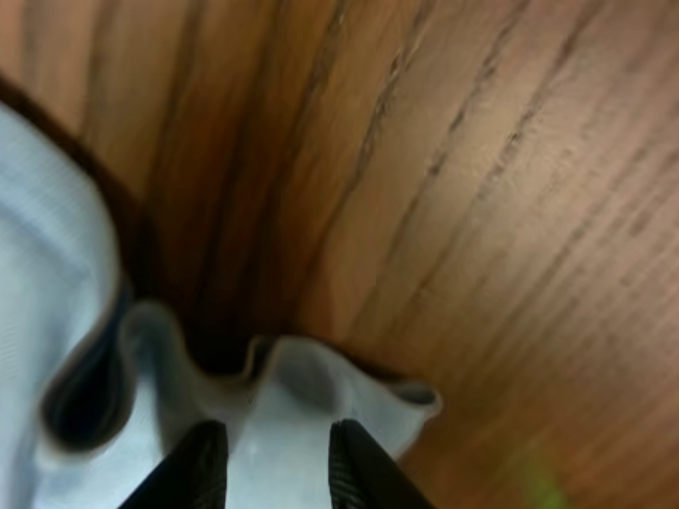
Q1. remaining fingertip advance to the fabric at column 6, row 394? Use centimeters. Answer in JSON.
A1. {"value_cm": 1.1}

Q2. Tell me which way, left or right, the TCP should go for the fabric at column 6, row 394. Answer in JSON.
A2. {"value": "left"}

